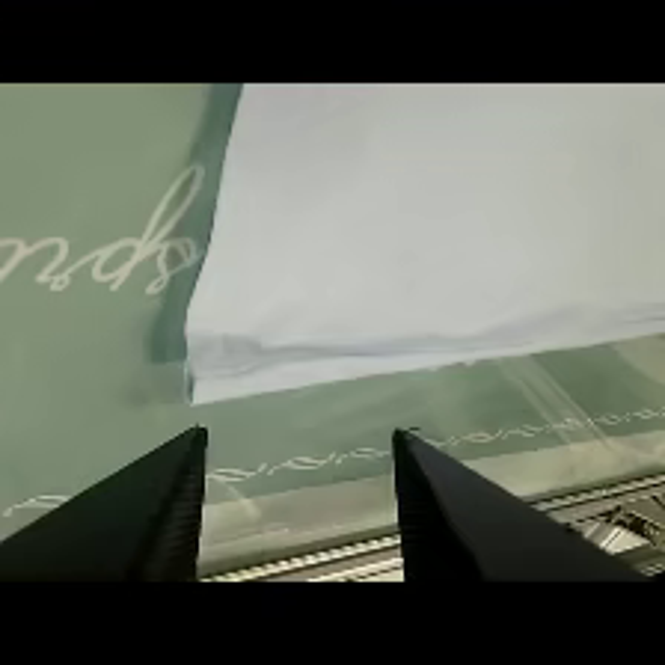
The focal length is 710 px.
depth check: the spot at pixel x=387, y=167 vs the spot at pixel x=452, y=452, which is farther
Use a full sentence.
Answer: Measured from the camera, the farther of the spot at pixel x=387, y=167 and the spot at pixel x=452, y=452 is the spot at pixel x=452, y=452.
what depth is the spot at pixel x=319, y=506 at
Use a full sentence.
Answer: The spot at pixel x=319, y=506 lies at roughly 13.8 inches from the camera.
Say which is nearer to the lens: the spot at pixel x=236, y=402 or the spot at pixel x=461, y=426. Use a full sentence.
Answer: Weighing the spot at pixel x=236, y=402 against the spot at pixel x=461, y=426 for camera distance, the nearer is the spot at pixel x=236, y=402.
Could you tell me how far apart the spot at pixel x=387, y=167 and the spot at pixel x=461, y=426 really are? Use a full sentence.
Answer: In the real scene, the spot at pixel x=387, y=167 and the spot at pixel x=461, y=426 are separated by 6.7 inches, point to point.
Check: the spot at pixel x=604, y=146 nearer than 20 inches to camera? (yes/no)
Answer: Yes
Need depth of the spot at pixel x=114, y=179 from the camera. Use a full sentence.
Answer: The spot at pixel x=114, y=179 is at a depth of 7.6 inches.
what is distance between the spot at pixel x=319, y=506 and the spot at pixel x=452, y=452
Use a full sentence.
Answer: The Euclidean distance from the spot at pixel x=319, y=506 to the spot at pixel x=452, y=452 measures 3.0 inches.
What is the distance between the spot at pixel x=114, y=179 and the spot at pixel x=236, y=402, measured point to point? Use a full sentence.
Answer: The segment joining the spot at pixel x=114, y=179 and the spot at pixel x=236, y=402 has a length of 4.2 inches.
